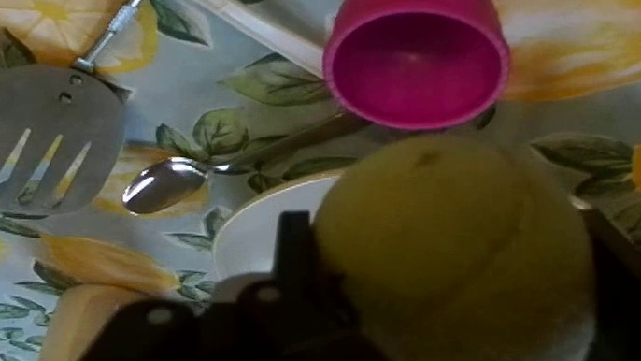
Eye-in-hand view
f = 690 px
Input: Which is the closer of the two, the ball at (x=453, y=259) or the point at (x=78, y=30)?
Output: the ball at (x=453, y=259)
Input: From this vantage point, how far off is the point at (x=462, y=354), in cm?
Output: approx. 13.2 cm
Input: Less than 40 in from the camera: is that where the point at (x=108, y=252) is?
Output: yes
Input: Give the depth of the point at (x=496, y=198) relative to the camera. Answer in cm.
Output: approx. 14.1 cm
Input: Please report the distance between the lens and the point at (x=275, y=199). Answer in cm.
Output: approx. 30.4 cm
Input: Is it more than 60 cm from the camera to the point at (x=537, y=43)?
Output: no
